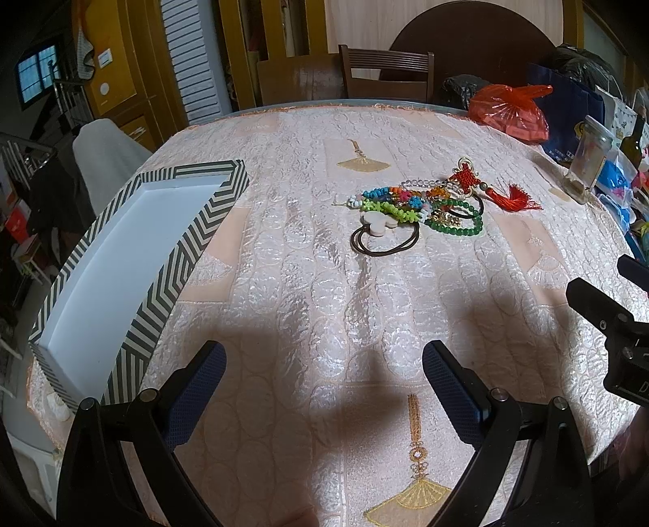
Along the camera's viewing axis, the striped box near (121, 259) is 241 millimeters out.
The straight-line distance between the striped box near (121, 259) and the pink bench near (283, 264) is 225 millimeters.
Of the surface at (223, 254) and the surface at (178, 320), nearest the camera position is the surface at (178, 320).
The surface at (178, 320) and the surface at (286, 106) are 620 millimeters apart.
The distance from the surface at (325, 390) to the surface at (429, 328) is 90 millimeters.
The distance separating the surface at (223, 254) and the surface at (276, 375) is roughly 134 millimeters.
